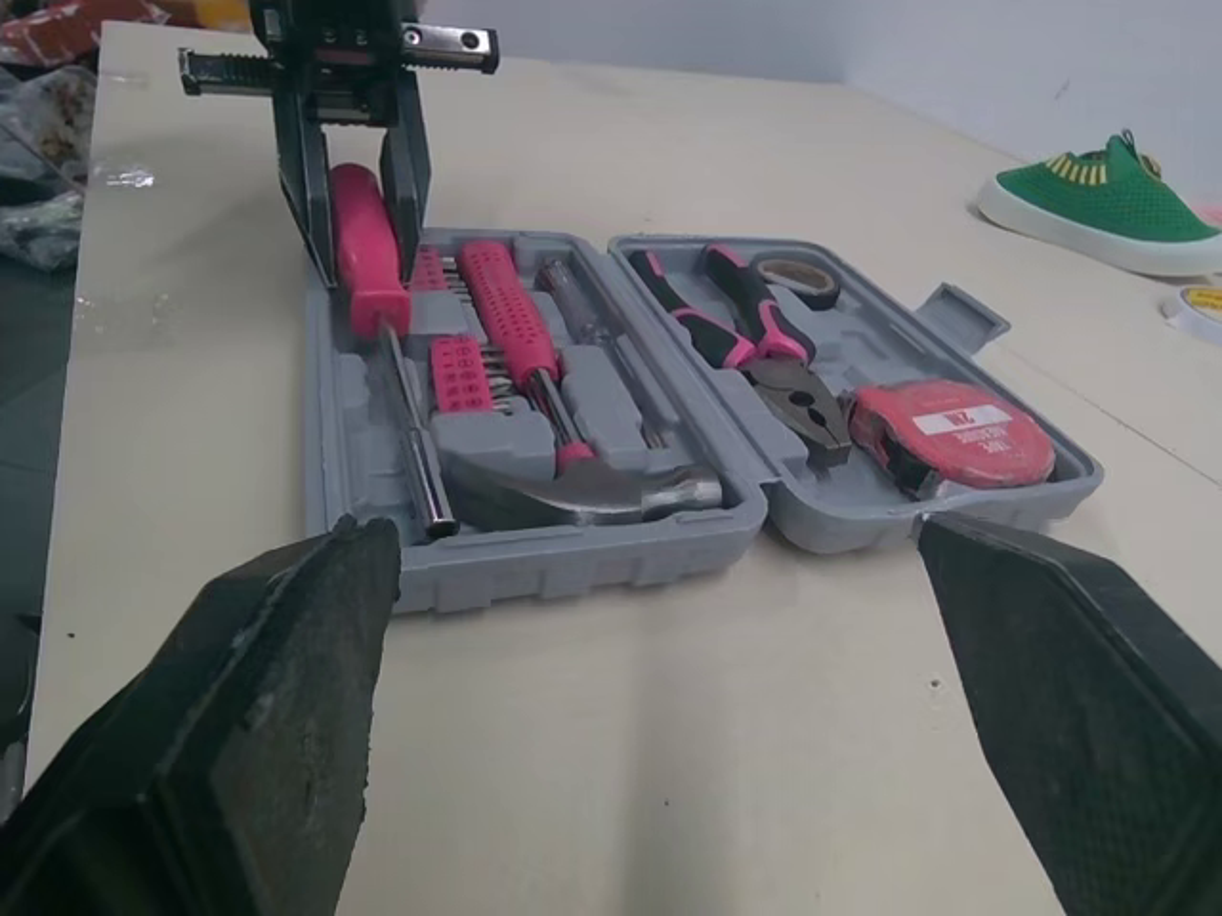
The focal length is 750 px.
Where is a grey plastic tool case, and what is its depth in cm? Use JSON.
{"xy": [846, 506], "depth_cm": 21.2}
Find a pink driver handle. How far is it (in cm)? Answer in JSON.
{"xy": [367, 247], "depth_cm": 25.2}
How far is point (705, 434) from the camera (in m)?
0.23
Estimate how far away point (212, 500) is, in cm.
19.9
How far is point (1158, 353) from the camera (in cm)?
39.7
